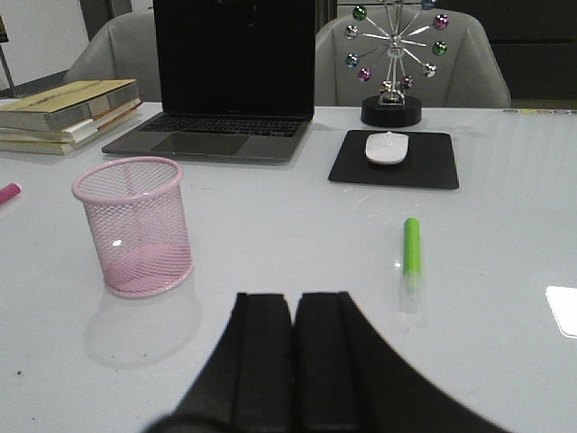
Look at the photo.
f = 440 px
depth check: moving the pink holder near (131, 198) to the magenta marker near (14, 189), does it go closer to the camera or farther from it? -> farther
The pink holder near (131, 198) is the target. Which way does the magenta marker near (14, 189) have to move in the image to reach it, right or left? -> right
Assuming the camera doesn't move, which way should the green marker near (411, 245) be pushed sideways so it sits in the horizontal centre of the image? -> left
